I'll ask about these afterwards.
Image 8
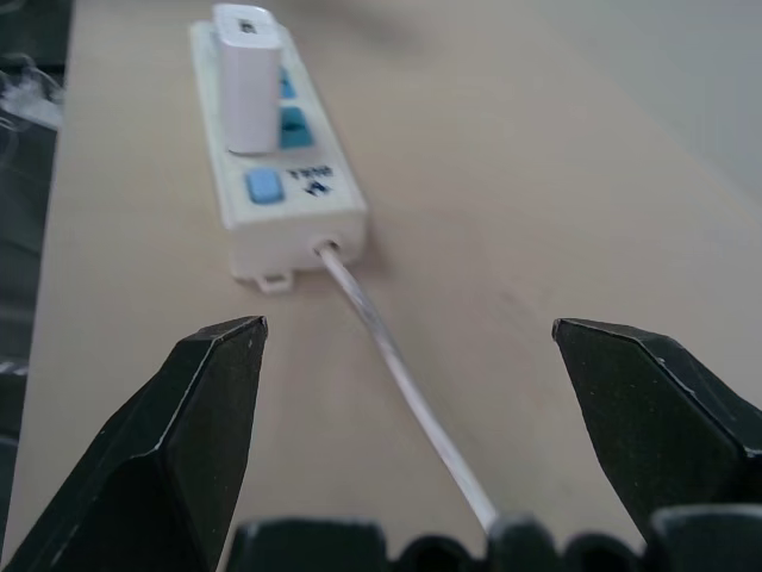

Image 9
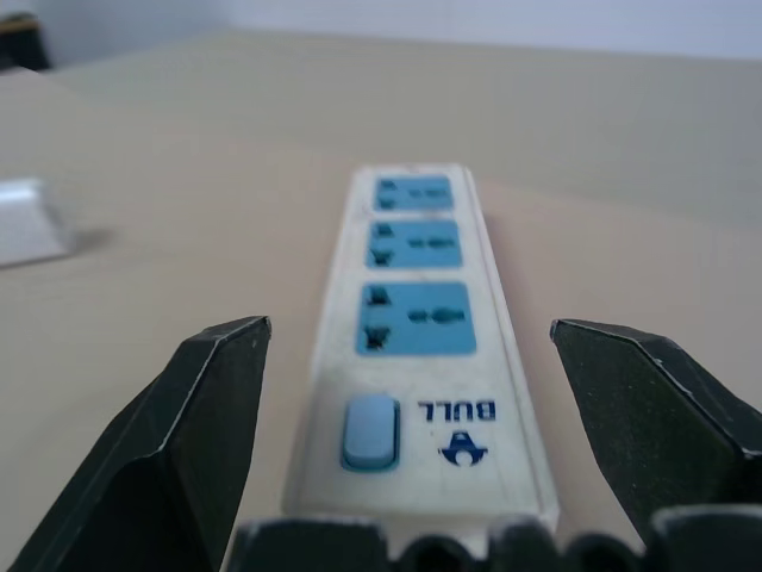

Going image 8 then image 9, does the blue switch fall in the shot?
yes
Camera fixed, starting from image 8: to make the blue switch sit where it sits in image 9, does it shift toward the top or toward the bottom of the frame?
toward the bottom
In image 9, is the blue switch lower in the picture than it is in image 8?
yes
